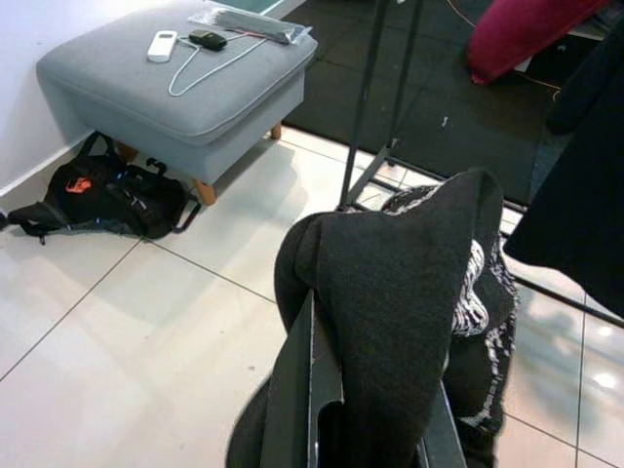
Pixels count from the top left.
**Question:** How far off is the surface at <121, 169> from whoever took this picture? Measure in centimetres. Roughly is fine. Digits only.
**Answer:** 111

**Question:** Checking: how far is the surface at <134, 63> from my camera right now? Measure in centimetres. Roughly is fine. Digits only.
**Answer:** 92

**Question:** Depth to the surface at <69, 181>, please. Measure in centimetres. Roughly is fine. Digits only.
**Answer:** 103

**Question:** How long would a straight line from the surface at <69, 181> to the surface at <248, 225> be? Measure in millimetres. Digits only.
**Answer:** 472

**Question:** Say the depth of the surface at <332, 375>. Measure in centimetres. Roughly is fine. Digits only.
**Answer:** 7

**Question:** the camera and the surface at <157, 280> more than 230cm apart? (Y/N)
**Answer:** N

